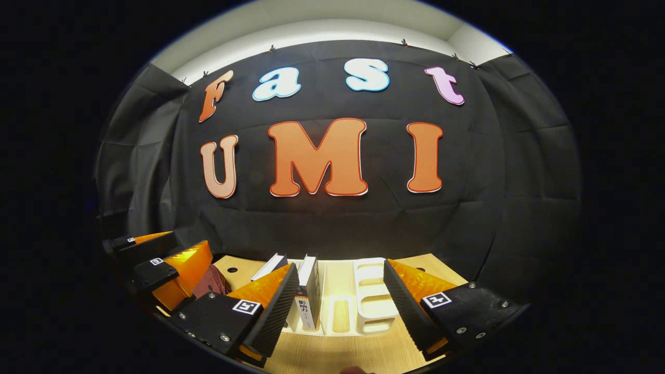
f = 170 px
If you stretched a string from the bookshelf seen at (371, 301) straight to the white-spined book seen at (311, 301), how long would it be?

Just about 14 cm.

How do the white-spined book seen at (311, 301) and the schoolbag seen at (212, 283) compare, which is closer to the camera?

The white-spined book is the nearer one.

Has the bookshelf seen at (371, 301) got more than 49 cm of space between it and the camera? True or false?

False

